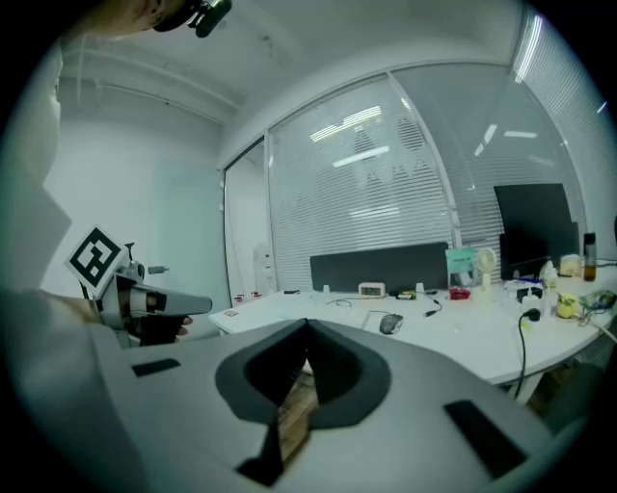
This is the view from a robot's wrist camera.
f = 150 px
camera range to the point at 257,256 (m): 2.33
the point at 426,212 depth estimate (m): 0.65
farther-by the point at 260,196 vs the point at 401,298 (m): 1.98
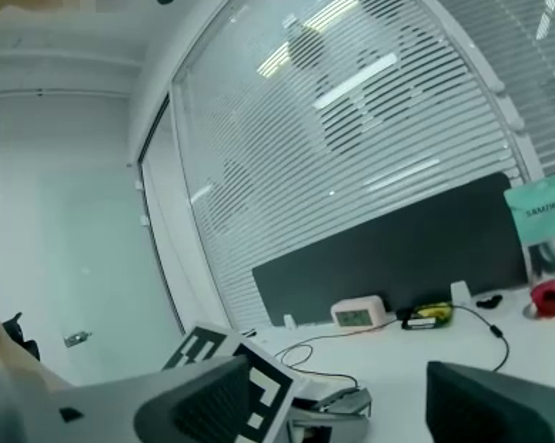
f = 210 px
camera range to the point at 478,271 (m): 0.29
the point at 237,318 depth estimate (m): 0.98
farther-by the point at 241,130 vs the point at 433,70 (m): 0.50
